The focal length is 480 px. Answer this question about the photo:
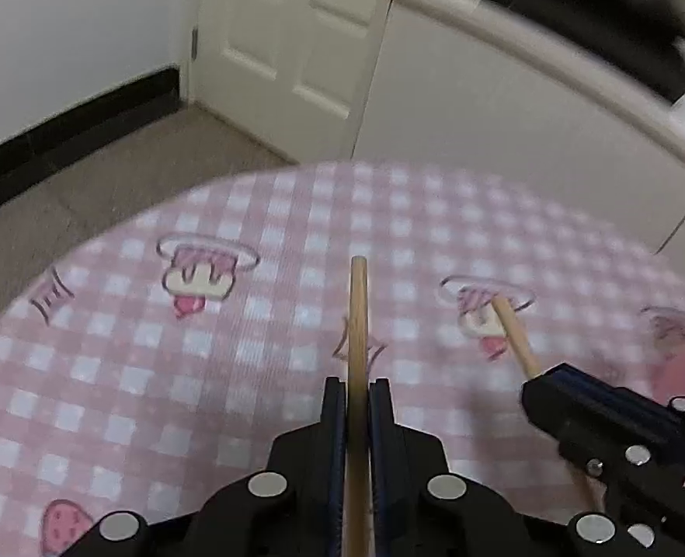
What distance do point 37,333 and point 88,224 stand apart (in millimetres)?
1094

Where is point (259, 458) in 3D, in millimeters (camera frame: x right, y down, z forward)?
(-33, 71, 179)

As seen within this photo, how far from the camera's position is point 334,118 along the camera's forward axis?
1248mm

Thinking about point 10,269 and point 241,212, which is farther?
point 10,269

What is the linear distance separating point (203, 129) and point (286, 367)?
1.445m

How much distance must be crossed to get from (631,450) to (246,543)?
97 mm

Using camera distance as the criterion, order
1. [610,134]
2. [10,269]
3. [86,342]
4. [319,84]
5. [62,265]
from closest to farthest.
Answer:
[86,342] < [62,265] < [610,134] < [10,269] < [319,84]

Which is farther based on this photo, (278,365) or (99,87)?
(99,87)

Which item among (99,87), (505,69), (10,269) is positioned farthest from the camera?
(99,87)

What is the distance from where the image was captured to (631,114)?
365mm

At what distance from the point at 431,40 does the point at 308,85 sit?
33.43 inches

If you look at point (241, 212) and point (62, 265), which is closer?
point (62, 265)

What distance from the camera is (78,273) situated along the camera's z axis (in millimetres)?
218

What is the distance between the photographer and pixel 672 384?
216mm

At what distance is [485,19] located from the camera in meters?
0.405

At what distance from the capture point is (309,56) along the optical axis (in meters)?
1.178

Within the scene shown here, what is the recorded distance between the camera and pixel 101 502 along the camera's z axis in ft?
0.501

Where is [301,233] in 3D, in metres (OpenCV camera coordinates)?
(-0.022, -0.025, 0.262)

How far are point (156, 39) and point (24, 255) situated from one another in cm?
82.4

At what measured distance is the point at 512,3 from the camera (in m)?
0.429

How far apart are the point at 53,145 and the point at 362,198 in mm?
1409

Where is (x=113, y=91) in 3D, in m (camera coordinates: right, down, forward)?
(-0.749, -0.605, 1.355)

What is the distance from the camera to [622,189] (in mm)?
410
